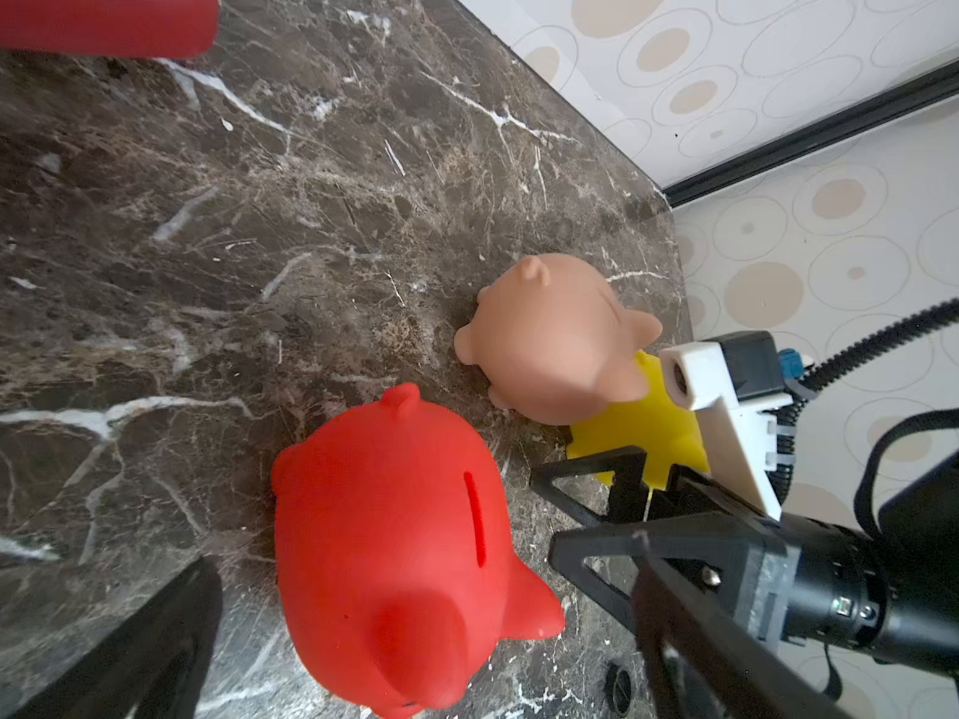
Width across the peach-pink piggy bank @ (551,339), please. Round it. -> roughly 12cm
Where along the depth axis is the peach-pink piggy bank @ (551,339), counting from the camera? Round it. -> The depth is 27cm.
